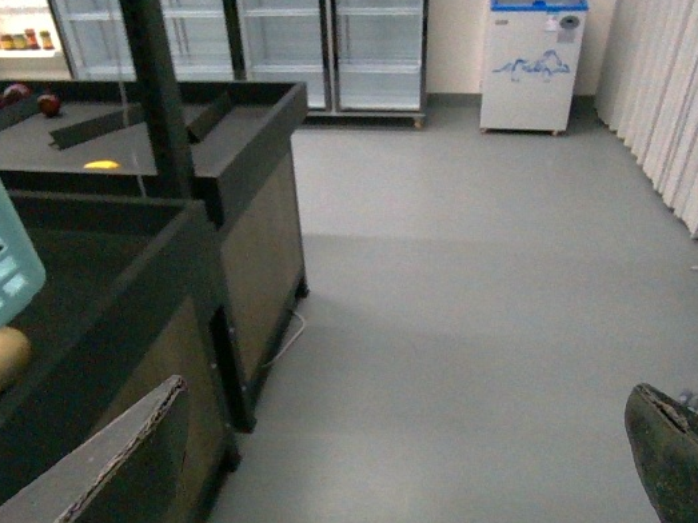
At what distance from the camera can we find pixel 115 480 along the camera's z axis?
7.4 centimetres

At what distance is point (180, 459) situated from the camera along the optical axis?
9.5 centimetres

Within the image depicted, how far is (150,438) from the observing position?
8.2 centimetres

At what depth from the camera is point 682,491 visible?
8.1 cm

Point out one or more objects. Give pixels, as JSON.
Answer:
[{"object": "chest freezer", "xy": [535, 54]}]

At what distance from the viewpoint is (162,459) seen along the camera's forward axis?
0.284 feet
